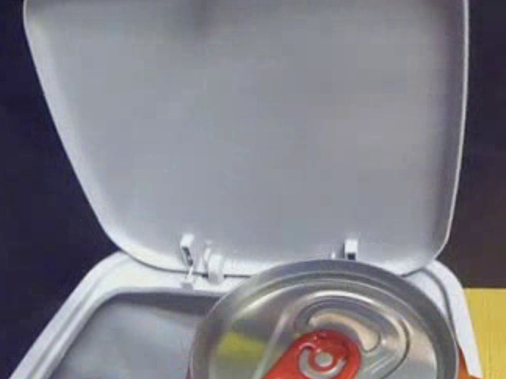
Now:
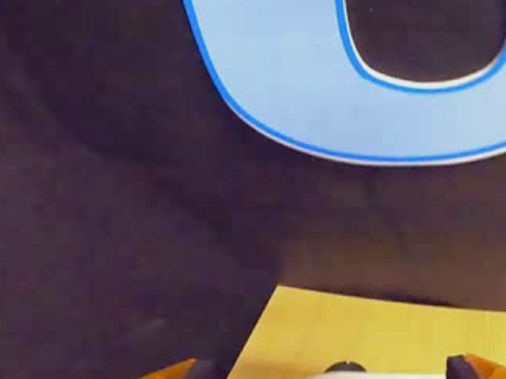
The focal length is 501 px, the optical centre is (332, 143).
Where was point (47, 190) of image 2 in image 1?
out of view
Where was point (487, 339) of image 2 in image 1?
hidden
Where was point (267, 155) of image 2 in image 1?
hidden
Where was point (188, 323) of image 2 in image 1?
hidden
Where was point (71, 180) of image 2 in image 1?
out of view
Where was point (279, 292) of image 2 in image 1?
hidden
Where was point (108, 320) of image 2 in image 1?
[13, 290]
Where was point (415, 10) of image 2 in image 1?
out of view
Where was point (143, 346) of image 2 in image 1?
hidden
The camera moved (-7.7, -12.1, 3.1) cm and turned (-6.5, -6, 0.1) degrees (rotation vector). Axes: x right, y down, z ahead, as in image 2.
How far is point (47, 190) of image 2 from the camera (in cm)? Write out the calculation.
In image 1: out of view, so can't triangulate
Depth by eye ≈ 53.3 cm
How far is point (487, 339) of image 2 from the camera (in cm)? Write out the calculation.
In image 1: hidden, so can't triangulate
Depth by eye ≈ 55.6 cm
